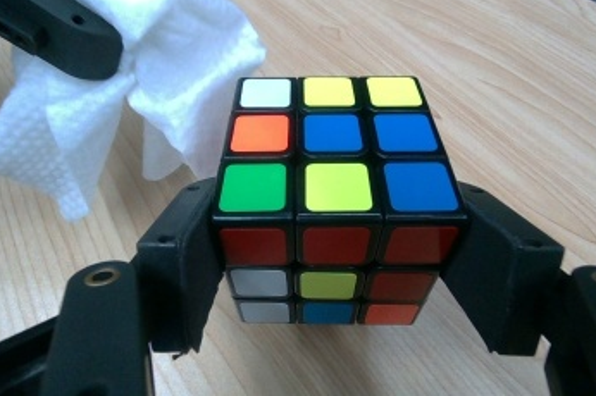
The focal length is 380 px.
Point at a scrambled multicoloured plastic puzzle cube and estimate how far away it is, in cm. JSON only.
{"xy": [333, 185], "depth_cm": 7.4}
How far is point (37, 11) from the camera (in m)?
0.097
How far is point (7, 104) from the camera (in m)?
0.117
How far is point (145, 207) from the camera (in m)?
0.185
